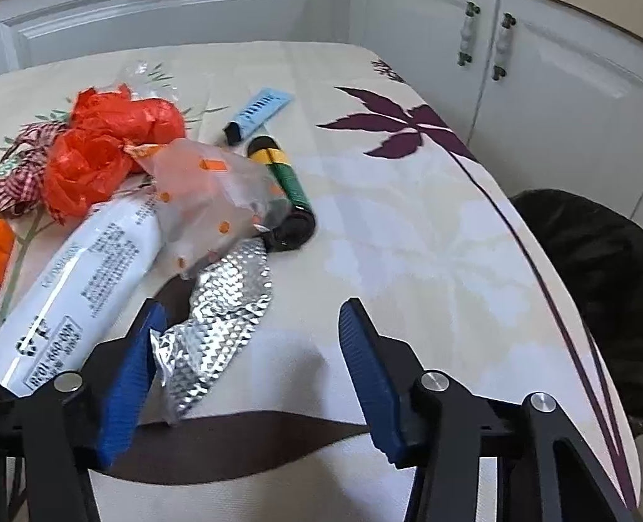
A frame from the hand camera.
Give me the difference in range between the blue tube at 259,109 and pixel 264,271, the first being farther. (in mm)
91 mm

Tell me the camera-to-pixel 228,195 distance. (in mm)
143 mm

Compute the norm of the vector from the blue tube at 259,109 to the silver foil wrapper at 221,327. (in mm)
166 mm

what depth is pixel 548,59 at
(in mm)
468 mm

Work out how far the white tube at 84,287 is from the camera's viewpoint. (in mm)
112 mm

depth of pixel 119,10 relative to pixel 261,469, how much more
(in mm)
418 mm

